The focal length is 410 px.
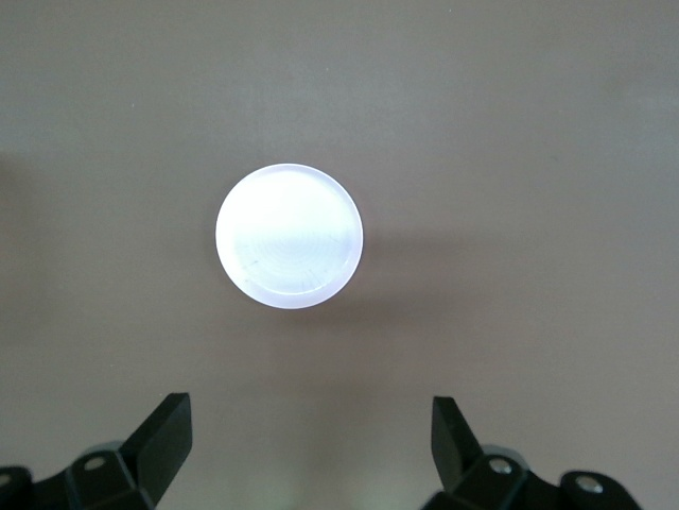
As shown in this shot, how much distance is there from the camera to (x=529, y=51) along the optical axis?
494 millimetres

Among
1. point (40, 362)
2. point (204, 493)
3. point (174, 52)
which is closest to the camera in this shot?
point (174, 52)

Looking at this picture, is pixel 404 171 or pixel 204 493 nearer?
pixel 404 171

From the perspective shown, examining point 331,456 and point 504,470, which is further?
point 331,456

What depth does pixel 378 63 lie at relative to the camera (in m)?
0.493

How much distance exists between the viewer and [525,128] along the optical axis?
0.512 meters

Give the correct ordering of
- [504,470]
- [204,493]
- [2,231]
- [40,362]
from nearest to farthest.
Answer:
[504,470], [2,231], [40,362], [204,493]

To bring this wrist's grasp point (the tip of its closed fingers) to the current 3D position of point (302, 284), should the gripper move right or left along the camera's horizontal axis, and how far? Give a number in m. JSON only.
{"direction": "left", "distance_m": 0.041}

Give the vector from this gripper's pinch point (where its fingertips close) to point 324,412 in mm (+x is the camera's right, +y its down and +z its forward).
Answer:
(-15, 164, 423)

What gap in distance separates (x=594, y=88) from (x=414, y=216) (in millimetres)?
271

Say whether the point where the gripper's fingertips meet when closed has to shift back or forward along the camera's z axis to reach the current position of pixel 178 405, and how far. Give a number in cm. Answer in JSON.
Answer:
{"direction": "back", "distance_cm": 2.6}

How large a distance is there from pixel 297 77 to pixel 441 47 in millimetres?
177

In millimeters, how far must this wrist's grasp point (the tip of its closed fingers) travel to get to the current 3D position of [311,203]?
384

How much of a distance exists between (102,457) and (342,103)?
18.28 inches

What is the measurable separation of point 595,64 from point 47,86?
66.7cm

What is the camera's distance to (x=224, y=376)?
0.573 metres

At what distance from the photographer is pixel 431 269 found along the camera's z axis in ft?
1.796

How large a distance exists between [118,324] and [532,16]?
2.153ft

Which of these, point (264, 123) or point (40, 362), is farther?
point (40, 362)

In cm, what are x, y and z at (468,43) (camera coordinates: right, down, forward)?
(15.2, -25.7, 49.0)

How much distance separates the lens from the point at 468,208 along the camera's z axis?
532 millimetres

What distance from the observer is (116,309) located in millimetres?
550

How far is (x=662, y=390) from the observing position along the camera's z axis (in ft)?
1.940

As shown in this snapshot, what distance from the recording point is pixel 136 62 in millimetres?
487

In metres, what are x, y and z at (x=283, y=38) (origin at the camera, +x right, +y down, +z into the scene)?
(-0.069, -0.259, 0.485)

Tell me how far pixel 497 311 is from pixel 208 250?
0.397 meters

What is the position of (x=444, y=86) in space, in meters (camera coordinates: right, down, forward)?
(0.125, -0.208, 0.500)
